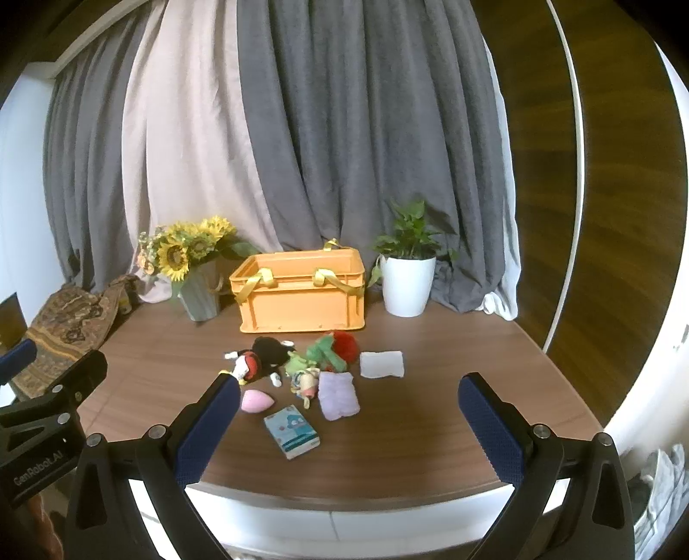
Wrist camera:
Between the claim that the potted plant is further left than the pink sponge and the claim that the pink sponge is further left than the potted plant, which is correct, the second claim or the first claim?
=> the second claim
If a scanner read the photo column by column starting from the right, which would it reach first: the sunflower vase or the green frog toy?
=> the green frog toy
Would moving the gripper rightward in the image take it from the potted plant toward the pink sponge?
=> no
